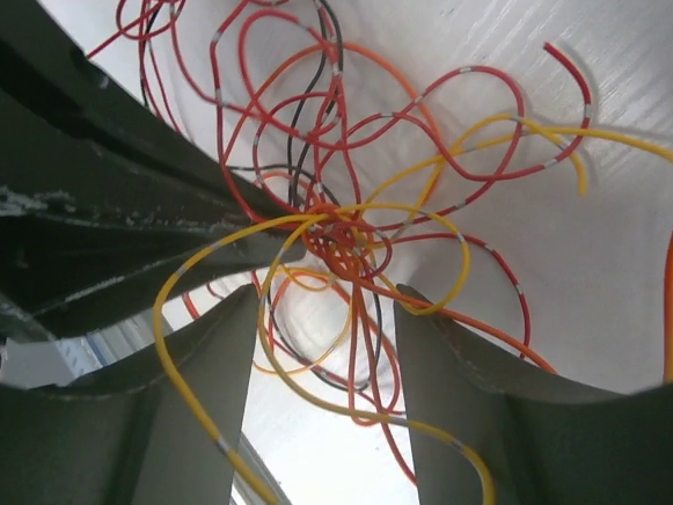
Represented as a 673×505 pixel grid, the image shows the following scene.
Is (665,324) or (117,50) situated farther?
(117,50)

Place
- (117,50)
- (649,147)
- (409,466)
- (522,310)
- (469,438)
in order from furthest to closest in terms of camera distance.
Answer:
(117,50), (409,466), (522,310), (649,147), (469,438)

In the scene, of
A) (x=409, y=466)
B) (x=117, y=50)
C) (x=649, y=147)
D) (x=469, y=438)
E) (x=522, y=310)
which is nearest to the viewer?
(x=469, y=438)

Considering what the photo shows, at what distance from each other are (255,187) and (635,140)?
10.0cm

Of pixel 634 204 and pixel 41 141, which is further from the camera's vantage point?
pixel 634 204

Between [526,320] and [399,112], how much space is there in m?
0.075

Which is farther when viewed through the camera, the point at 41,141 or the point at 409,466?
the point at 409,466

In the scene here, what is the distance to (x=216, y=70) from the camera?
0.603 ft

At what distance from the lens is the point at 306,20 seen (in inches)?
6.05

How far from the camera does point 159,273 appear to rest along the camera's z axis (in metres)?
0.134

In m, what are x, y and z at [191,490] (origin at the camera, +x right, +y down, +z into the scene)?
(-0.025, 0.041, 0.077)

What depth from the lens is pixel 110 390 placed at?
0.066 m

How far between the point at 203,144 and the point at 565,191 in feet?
0.486

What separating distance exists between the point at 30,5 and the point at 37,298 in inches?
2.60

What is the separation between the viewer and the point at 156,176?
106 mm

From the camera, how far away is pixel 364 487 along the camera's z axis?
0.204m

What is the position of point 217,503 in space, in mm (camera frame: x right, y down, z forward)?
(-25, 52, 93)

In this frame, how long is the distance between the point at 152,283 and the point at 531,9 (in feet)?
0.419

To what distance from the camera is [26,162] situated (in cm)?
7.7

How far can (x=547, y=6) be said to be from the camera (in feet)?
0.371

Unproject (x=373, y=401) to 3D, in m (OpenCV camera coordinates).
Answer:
(0.015, 0.059, 0.180)

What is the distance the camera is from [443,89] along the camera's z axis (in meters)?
0.134

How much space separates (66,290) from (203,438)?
6.2cm
